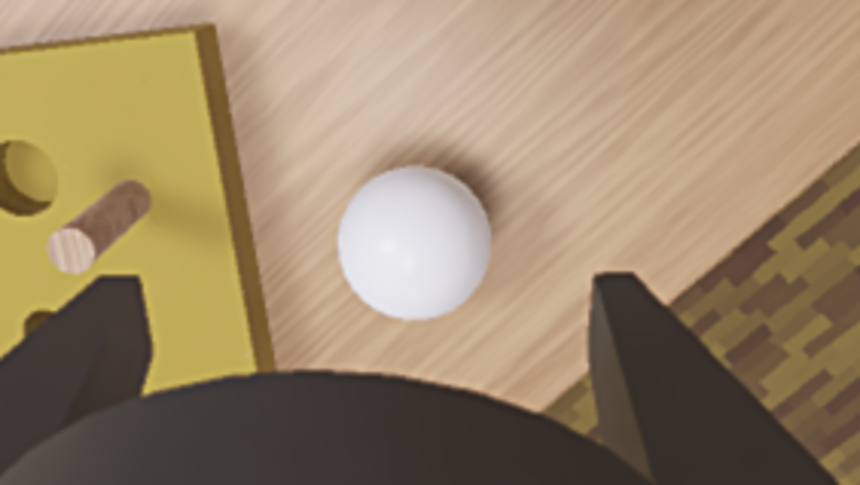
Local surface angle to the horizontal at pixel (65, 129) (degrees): 0
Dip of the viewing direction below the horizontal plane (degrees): 69
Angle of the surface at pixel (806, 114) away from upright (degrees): 90
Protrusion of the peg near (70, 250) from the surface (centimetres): 5
